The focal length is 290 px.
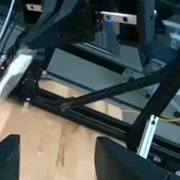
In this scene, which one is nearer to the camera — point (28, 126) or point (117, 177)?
point (117, 177)

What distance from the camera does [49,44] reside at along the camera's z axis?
1.071 ft

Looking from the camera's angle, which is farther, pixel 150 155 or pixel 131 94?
pixel 131 94

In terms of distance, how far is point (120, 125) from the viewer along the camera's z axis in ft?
2.88

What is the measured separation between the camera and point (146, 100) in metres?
3.30

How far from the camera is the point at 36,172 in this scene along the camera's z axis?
1.961ft

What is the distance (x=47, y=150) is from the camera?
672mm

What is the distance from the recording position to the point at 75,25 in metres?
0.34

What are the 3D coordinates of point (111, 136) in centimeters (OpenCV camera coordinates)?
(5.7, 13.2, 83.8)

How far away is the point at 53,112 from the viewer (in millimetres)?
802

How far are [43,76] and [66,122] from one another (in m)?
0.21

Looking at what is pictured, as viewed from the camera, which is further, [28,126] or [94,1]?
[28,126]

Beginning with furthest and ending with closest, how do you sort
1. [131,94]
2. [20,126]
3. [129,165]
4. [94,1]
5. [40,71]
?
[131,94], [40,71], [20,126], [94,1], [129,165]

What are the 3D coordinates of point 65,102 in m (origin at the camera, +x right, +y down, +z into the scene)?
(-0.070, 0.033, 0.795)

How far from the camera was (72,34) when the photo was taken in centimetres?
34.0

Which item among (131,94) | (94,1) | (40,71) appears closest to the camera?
(94,1)

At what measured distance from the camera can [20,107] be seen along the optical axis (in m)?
0.76

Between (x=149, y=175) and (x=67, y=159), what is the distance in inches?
24.45

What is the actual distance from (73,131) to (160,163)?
0.28m

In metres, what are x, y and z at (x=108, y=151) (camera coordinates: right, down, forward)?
(0.005, 0.019, 0.092)

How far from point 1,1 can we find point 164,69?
70.0 centimetres

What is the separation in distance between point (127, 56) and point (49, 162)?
73.1 cm

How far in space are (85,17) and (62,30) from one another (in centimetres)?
3.0
